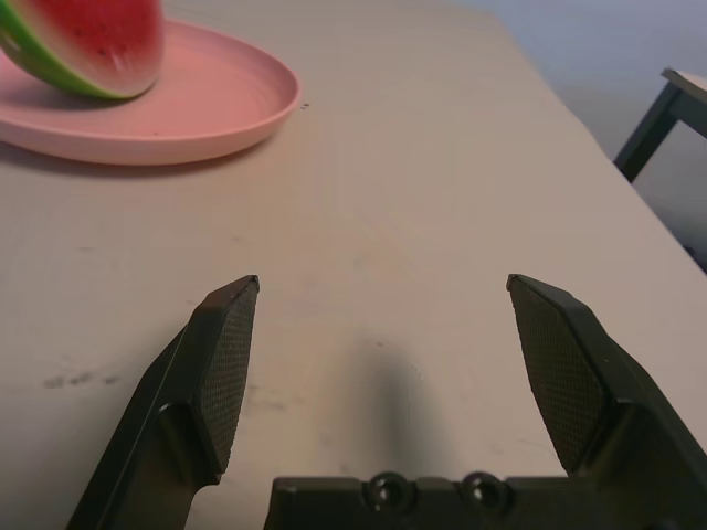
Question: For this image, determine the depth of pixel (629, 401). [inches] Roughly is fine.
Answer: 3 inches.

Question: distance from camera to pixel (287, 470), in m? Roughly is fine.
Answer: 0.12 meters.

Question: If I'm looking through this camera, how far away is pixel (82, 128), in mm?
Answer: 213 millimeters.

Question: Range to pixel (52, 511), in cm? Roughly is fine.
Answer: 10 centimeters.

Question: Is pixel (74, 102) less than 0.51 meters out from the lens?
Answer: Yes.

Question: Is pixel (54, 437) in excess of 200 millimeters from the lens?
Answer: No.

